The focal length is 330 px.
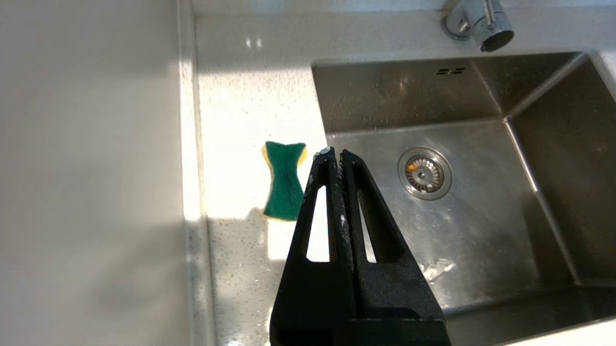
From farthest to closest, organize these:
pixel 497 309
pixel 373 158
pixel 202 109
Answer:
1. pixel 373 158
2. pixel 497 309
3. pixel 202 109

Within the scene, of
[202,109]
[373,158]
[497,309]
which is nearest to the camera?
[202,109]

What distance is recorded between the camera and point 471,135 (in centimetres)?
71.4

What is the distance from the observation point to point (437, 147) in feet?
2.270

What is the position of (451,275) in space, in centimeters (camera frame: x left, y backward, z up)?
(-26.2, -58.9, -18.8)

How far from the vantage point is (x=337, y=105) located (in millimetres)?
584

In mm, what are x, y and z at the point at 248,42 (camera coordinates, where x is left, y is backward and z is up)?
(82, -443, 178)

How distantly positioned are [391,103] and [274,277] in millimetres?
410

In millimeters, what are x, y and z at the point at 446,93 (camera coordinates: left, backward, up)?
(-260, -613, 151)

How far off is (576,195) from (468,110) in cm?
25.4

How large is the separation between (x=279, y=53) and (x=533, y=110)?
1.806ft

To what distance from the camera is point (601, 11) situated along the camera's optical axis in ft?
2.012

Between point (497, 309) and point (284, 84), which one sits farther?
point (497, 309)

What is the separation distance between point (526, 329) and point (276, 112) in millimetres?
409

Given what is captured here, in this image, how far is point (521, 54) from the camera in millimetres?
546

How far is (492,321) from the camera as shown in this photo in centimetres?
46.4

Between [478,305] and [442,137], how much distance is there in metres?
0.338

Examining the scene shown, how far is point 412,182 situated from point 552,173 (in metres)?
0.283

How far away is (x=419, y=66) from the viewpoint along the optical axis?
52.4 cm

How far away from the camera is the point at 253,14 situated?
0.459 m

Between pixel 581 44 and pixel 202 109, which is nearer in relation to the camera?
pixel 202 109

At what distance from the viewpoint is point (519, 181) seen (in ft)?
2.250

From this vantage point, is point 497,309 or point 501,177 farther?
point 501,177
